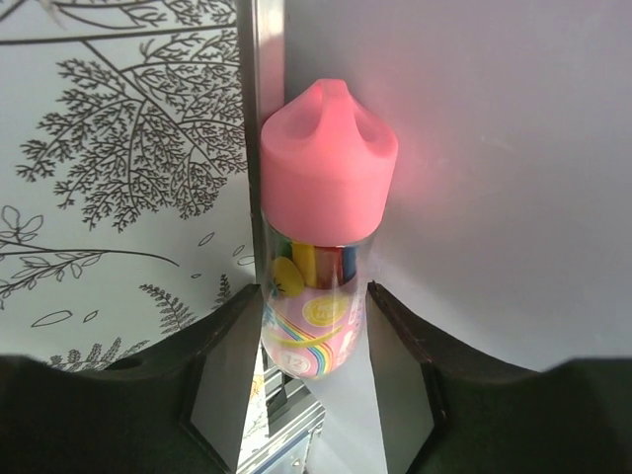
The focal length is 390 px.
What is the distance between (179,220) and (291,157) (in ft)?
0.11

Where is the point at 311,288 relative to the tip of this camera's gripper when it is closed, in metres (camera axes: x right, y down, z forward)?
(0.000, -0.002, -0.011)

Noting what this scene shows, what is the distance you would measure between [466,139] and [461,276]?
0.05 meters

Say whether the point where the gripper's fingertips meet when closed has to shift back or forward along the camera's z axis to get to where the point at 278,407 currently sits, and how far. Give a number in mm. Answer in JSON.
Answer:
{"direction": "forward", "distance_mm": 177}

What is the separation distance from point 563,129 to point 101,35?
0.09 metres

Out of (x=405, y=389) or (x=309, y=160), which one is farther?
(x=309, y=160)

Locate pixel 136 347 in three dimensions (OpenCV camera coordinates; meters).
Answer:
(-0.059, 0.035, 0.126)

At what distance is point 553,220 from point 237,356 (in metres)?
0.09

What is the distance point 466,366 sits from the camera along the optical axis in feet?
0.23

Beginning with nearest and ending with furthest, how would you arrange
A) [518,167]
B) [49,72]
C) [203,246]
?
1. [49,72]
2. [518,167]
3. [203,246]

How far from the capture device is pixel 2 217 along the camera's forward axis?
7.4 centimetres

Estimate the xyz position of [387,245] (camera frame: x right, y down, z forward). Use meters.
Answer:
(0.028, 0.002, 0.151)

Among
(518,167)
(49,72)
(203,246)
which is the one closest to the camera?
(49,72)

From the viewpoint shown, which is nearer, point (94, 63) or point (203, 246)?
point (94, 63)

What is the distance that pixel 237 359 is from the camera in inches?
4.09

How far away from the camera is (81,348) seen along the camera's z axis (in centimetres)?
11.0

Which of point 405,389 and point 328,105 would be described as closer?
point 405,389

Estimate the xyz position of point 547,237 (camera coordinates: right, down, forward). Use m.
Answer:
(0.059, -0.001, 0.099)

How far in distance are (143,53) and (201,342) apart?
6.0 centimetres

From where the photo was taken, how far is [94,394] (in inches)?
1.73

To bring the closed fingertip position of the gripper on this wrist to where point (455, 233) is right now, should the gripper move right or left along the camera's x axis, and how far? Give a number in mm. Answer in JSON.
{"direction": "right", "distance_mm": 45}

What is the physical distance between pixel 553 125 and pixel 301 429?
13.59 inches

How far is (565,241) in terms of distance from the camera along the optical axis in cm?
9.6

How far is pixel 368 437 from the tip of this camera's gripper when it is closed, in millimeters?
204

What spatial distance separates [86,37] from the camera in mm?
65

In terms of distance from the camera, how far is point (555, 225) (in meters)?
0.10

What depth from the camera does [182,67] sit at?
0.08m
